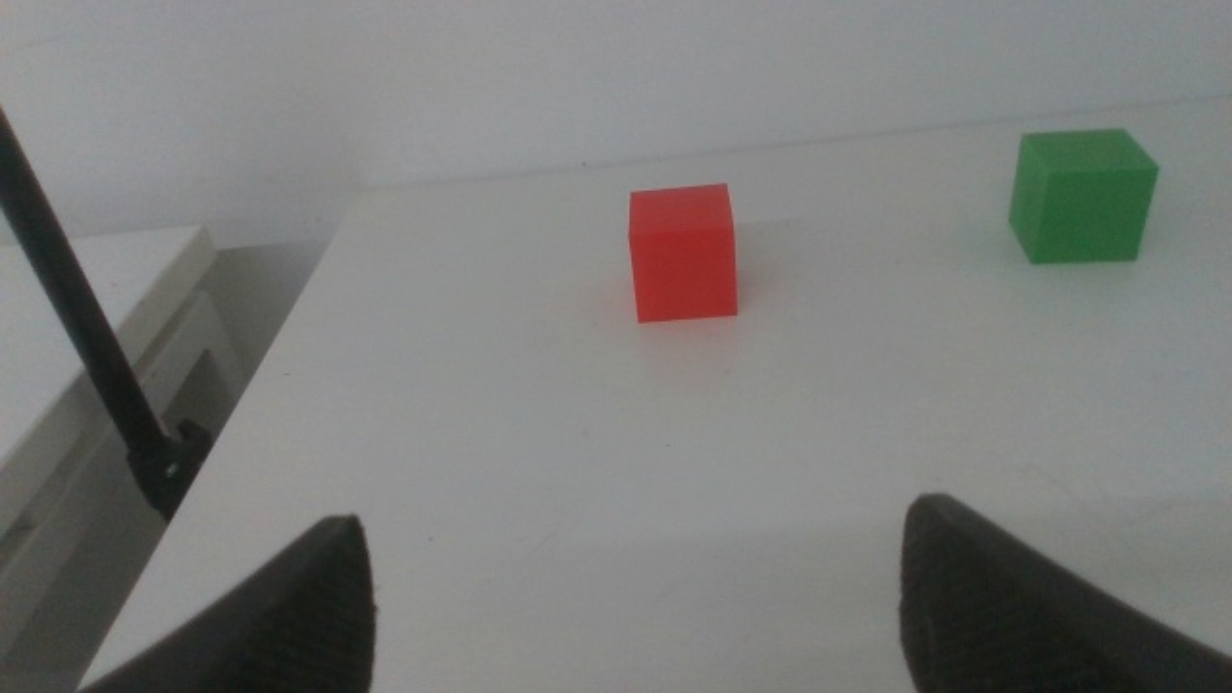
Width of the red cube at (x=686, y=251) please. roughly 0.051 meters
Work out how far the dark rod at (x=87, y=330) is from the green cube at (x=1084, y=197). roughly 0.492 meters
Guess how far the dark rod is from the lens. roughly 0.425 meters
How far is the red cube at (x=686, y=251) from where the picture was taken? roughly 0.427 meters
